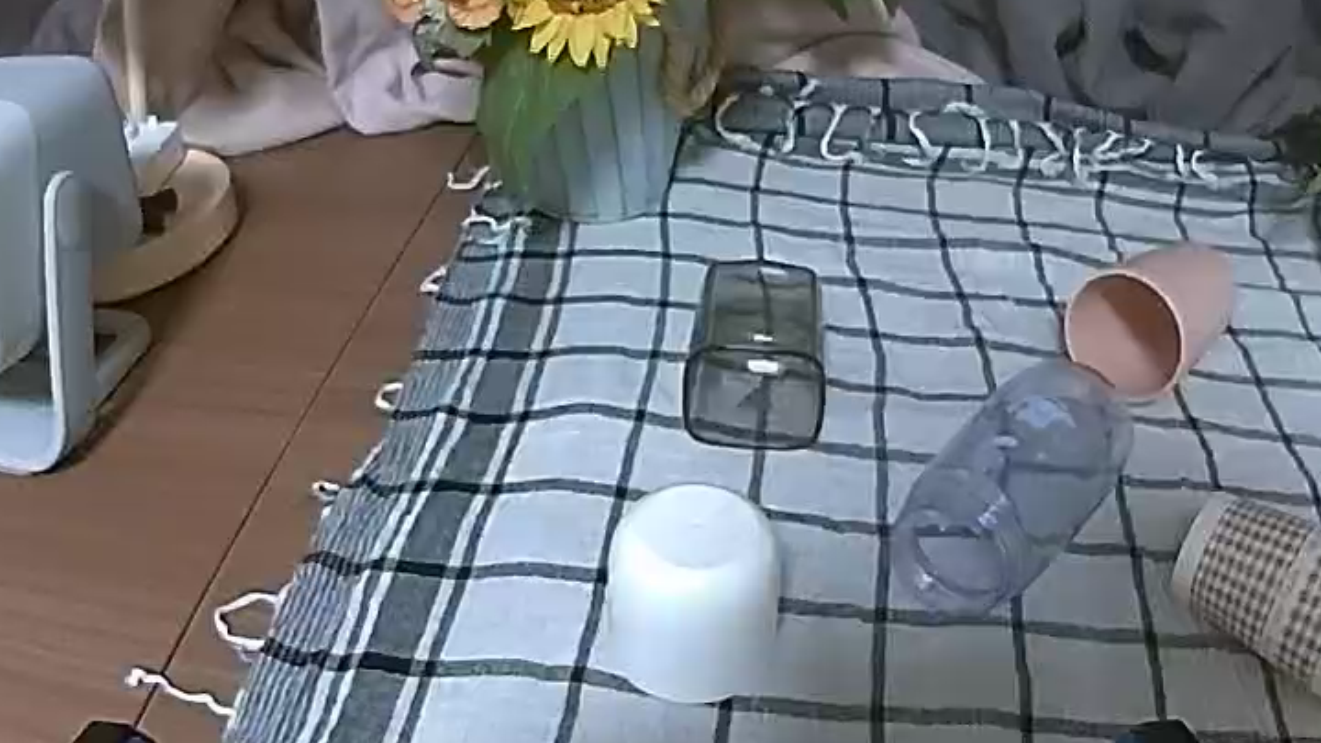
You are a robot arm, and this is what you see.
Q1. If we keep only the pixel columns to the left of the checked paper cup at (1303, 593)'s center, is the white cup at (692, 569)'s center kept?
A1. yes

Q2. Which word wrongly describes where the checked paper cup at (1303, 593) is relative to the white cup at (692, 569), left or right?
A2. left

